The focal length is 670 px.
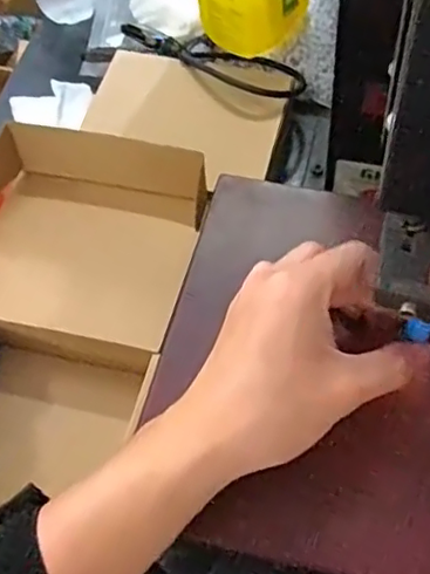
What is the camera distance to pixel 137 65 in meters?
0.581

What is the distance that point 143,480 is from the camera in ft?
0.979

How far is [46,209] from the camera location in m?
0.524

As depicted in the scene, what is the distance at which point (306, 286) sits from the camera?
312 millimetres

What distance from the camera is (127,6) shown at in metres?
0.669

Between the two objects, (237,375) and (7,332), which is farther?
(7,332)

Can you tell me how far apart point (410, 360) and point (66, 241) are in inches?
11.31

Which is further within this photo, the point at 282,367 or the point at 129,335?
the point at 129,335

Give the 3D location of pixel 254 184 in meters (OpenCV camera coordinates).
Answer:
(0.026, -0.066, 0.425)

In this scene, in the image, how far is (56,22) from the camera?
69.2 cm

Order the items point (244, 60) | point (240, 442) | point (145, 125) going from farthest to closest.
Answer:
point (244, 60), point (145, 125), point (240, 442)

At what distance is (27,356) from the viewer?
1.693 feet

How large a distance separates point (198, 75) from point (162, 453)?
1.229 feet

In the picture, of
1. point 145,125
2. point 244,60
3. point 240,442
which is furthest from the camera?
point 244,60

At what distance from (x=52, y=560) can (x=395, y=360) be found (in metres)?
0.178

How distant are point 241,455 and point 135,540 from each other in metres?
0.057

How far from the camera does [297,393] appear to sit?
0.309 meters

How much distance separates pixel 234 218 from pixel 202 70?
223mm

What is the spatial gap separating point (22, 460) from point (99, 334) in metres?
0.107

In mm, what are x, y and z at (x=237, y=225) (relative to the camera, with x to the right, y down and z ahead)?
(14, -39, 417)

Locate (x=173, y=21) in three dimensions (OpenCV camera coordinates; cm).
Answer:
(-4.0, -25.7, 63.2)

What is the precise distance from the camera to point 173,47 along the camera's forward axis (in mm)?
598

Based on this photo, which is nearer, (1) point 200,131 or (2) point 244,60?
(1) point 200,131
